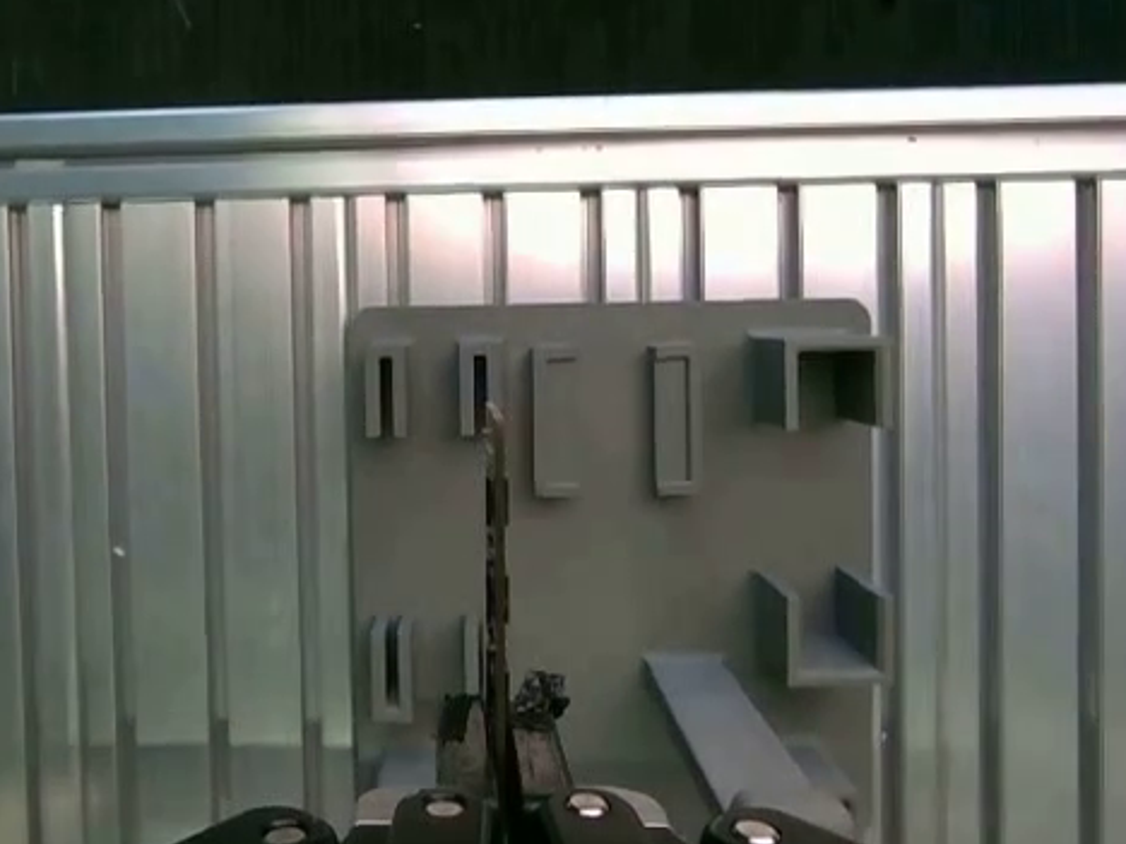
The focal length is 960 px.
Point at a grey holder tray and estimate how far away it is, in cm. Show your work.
Location: (689, 436)
Edges: (352, 565), (869, 565)
Apparent span = 869 - 352 = 517 px
Real span ≈ 20.7 cm
Distance from the camera = focal length · real span / apparent span = 960 · 20.7 / 517 = 38.4 cm
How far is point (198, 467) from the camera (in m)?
0.395
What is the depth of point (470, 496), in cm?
38.5
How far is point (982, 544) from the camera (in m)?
0.382
